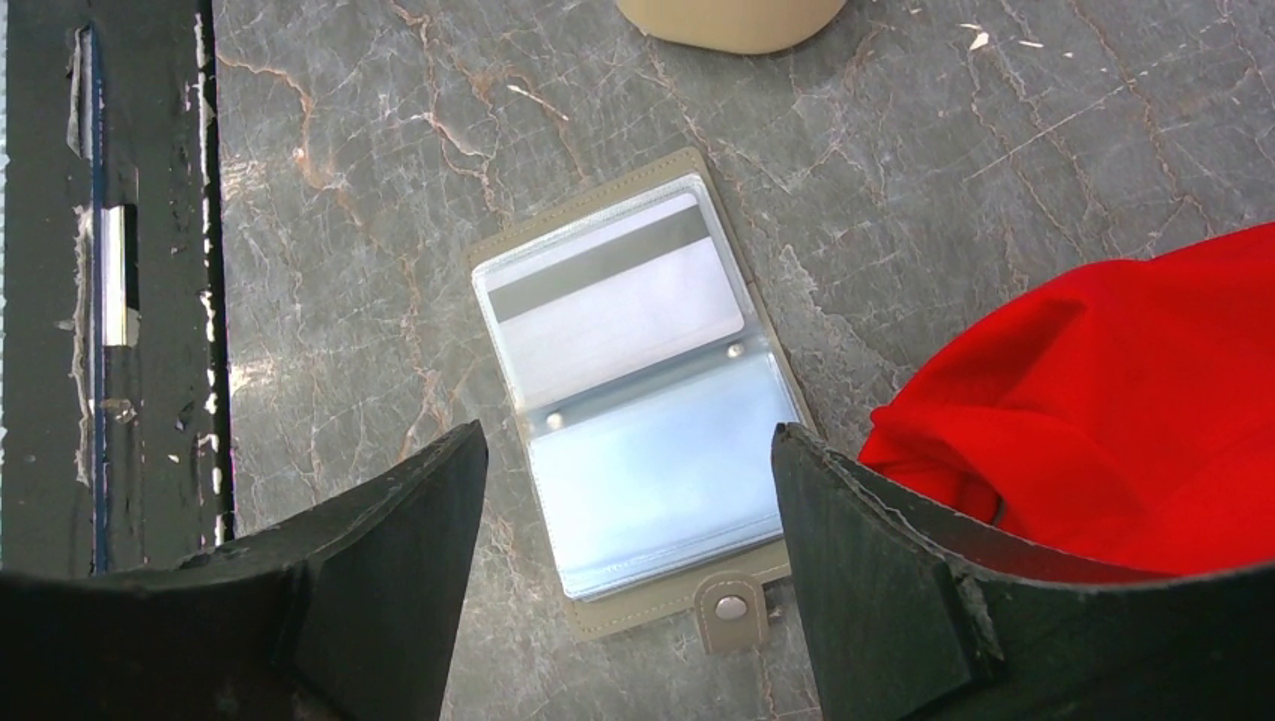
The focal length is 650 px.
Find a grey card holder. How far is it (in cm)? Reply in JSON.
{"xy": [648, 376], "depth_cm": 23.5}
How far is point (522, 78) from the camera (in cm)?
27.6
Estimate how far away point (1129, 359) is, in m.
0.17
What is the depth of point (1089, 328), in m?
0.17
